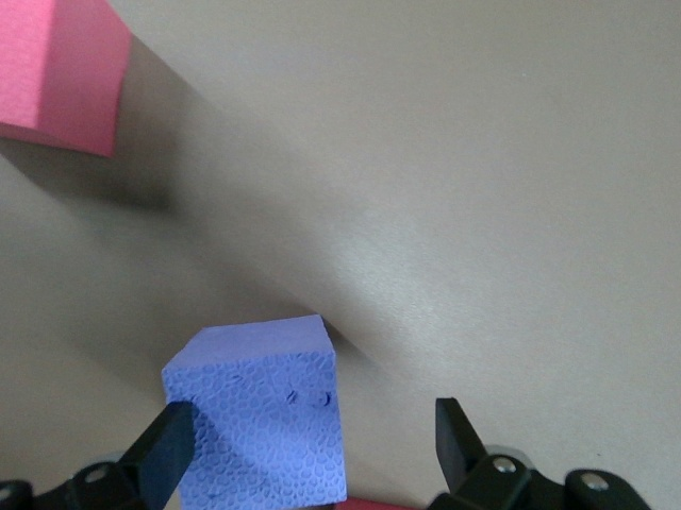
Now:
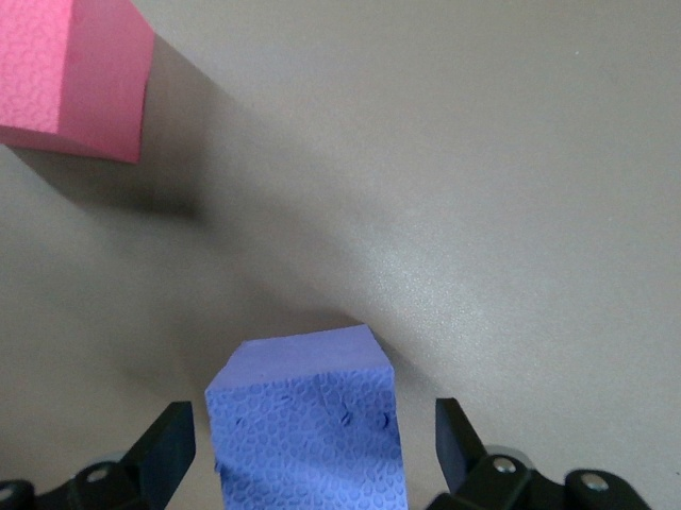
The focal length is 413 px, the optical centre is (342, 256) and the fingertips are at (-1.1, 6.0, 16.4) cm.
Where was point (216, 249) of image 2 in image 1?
[185, 240]
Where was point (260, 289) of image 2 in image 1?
[226, 280]
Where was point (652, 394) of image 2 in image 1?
[580, 384]
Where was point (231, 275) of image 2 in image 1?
[199, 266]
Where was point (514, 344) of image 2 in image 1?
[460, 337]
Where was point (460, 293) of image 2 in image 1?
[412, 289]
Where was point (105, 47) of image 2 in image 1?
[83, 47]
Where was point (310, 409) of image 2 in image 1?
[259, 387]
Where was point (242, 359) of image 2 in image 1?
[199, 343]
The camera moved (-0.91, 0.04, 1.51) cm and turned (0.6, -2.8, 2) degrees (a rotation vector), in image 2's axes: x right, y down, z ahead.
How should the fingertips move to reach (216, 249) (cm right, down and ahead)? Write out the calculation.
Same point in image 1: (185, 240)
Lens distortion: small
Corrected for the turn = (185, 240) rotated by (-0.6, 2.8, -2) degrees = (207, 250)
Shift in x = 207 - 216 = -9 px, too small to triangulate
Depth ≈ 18.6 cm
Right of the camera = (x - centre x) · depth / focal length = (216 - 342) · 18.6 / 413 = -5.7 cm
Down from the camera = (y - centre y) · depth / focal length = (249 - 256) · 18.6 / 413 = -0.3 cm
Offset = (right, down, depth) - fingertips = (-5.7, -0.3, 18.6) - (-1.1, 6.0, 16.4) = (-4.6, -6.3, 2.2) cm
Between the fingers? no
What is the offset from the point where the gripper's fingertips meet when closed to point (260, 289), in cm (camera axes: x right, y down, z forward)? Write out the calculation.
Same point in image 1: (226, 280)
Lens distortion: small
Corrected for the turn = (226, 280) rotated by (-0.6, 2.8, -2) degrees = (248, 288)
Shift in x = 248 - 260 = -12 px
Pixels from centre = 248 - 342 = -94 px
Depth = (focal length · move right - pixels from centre · move ahead) / shift = (413 · (-0.91) - (-94) · 1.51) / (-12) = (-375.83 - (-141.94)) / (-12) = -233.89 / (-12) = 19.5 cm
Right of the camera = (x - centre x) · depth / focal length = (260 - 342) · 19.5 / 413 = -3.9 cm
Down from the camera = (y - centre y) · depth / focal length = (289 - 256) · 19.5 / 413 = 1.6 cm
Offset = (right, down, depth) - fingertips = (-3.9, 1.6, 19.5) - (-1.1, 6.0, 16.4) = (-2.8, -4.4, 3.1) cm
Between the fingers? no
